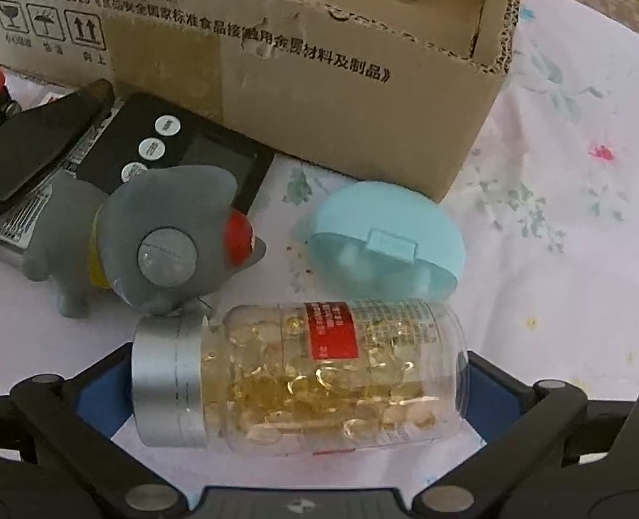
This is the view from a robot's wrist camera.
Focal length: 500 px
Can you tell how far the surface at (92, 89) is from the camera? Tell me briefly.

Looks like 193 millimetres.

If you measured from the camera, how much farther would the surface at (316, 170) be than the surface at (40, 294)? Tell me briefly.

Roughly 43 millimetres farther from the camera.

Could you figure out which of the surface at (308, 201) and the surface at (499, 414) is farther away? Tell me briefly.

The surface at (308, 201) is further away.

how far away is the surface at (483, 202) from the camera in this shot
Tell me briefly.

Approximately 217 millimetres.

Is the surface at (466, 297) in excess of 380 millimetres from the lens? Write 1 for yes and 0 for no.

0

